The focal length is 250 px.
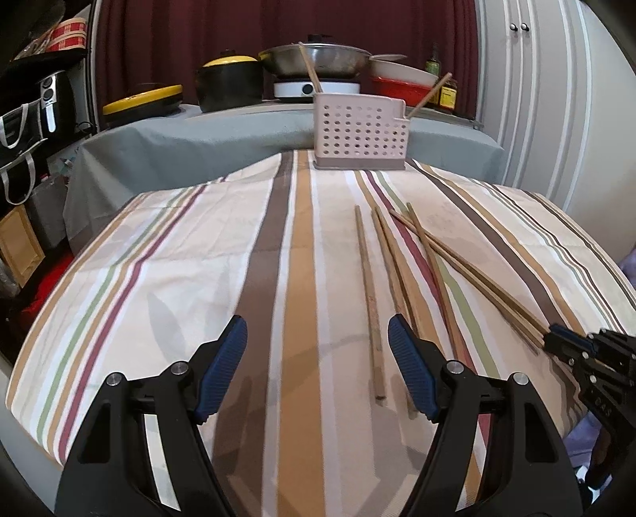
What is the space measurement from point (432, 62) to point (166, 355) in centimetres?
100.5

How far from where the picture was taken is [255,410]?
0.403 ft

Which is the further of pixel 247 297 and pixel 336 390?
pixel 247 297

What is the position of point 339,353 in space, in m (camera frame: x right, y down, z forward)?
(0.015, 0.065, 0.156)

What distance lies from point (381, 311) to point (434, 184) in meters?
0.33

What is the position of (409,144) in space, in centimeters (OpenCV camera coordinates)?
(23.4, -28.8, 54.7)

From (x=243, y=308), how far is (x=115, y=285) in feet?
0.53

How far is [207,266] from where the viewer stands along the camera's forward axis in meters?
0.22

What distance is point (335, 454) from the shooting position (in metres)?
0.10

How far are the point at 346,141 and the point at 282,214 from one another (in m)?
0.21

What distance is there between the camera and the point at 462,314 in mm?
177

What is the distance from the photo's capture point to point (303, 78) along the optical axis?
51.3 centimetres

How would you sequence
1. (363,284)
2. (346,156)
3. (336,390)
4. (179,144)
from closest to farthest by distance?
(336,390)
(363,284)
(346,156)
(179,144)

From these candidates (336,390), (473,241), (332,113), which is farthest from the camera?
(332,113)

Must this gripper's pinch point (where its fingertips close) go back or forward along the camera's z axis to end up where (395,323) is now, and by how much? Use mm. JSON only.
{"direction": "back", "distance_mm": 21}

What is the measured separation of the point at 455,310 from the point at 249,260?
0.20 metres

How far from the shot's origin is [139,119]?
1.641 feet

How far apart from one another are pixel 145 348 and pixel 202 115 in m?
0.64

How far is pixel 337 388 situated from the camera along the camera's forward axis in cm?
13.6

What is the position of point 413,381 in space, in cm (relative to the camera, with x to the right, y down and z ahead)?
(3.7, 4.9, 8.1)

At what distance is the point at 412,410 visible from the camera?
0.395 feet

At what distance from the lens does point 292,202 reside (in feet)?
1.10

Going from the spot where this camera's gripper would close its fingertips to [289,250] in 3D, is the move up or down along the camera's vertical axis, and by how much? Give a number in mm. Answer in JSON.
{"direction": "up", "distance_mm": 41}

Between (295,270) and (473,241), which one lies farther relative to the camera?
(473,241)

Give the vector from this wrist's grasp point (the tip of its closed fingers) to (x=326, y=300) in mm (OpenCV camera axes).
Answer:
(7, 0, 63)

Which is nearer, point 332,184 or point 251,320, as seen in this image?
point 251,320

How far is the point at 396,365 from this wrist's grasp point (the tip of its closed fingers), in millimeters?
67
